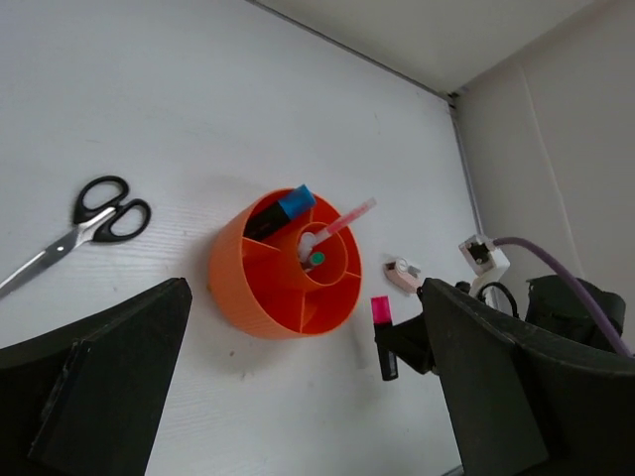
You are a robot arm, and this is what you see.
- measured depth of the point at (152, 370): 0.117 meters
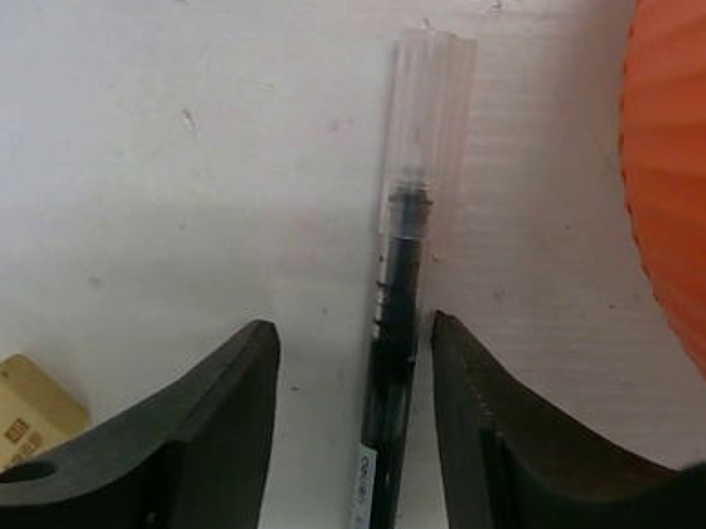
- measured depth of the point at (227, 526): 0.100 meters
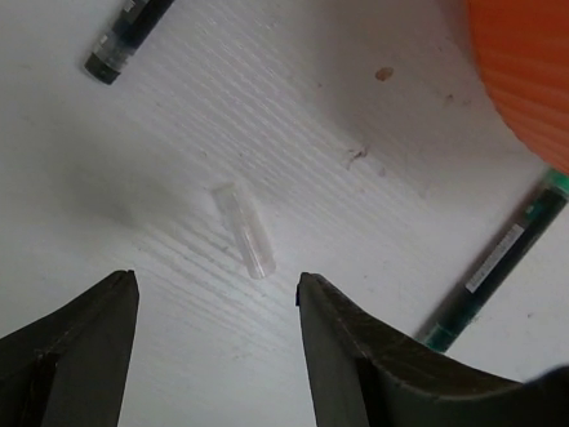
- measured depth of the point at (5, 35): 0.132 meters
